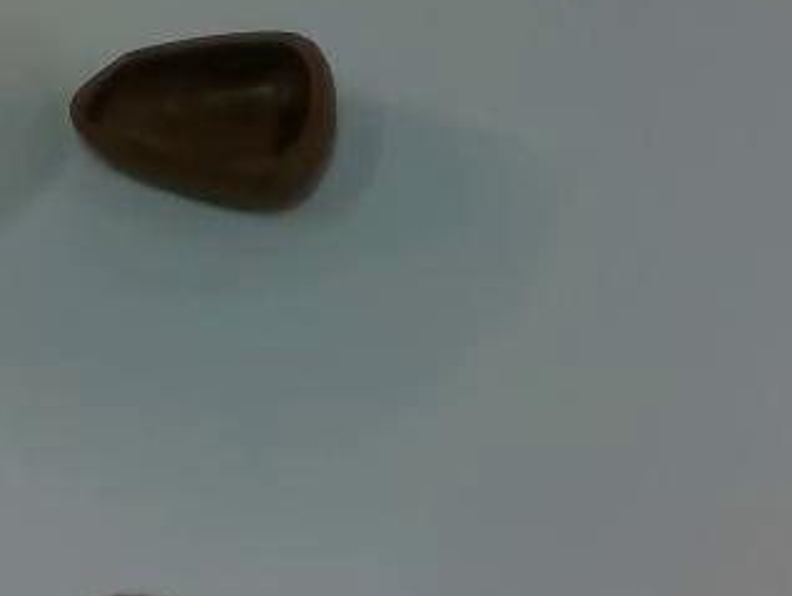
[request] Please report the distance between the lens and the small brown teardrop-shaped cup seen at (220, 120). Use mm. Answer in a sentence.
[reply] The small brown teardrop-shaped cup seen at (220, 120) is at a depth of 552 mm.
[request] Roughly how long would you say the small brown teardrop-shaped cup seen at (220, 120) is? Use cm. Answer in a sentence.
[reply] At full length, the small brown teardrop-shaped cup seen at (220, 120) measures close to 9.3 cm.
